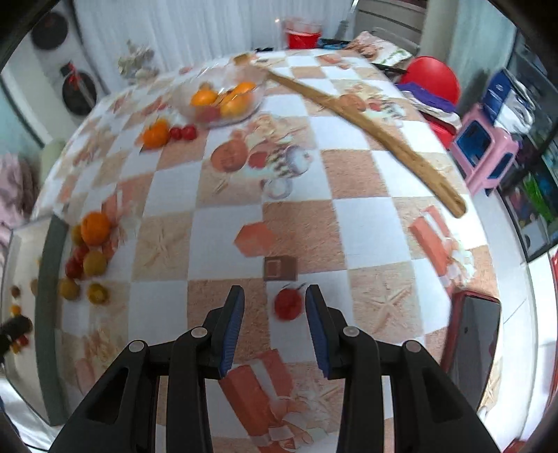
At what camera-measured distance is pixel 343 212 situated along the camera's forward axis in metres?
0.182

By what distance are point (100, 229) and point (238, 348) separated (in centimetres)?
18.0

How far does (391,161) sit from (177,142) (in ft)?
0.866

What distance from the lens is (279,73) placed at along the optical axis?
0.312 m

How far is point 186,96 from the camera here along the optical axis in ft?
0.782

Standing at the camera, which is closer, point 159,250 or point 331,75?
point 159,250

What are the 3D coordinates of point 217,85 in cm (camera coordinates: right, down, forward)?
(-8.7, -23.6, 26.3)

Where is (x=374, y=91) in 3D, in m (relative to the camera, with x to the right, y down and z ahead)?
(0.170, -0.248, 0.271)

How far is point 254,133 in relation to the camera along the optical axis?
0.233 m

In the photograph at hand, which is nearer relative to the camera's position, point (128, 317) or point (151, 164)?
point (128, 317)

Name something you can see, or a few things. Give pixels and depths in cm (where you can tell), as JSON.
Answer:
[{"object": "red cherry tomato", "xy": [288, 304], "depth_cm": 15.3}, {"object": "long wooden stick", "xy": [375, 131], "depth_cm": 21.5}, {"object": "dark phone", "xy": [474, 335]}]

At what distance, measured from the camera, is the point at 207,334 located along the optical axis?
0.247ft

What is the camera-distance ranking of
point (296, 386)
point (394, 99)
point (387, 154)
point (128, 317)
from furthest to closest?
point (394, 99) > point (387, 154) > point (128, 317) > point (296, 386)

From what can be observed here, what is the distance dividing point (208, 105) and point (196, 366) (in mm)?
290

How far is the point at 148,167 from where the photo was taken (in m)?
0.225

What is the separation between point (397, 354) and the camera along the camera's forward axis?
6.5 centimetres

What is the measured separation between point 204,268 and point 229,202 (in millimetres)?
65

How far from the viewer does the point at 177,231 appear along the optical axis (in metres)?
0.183
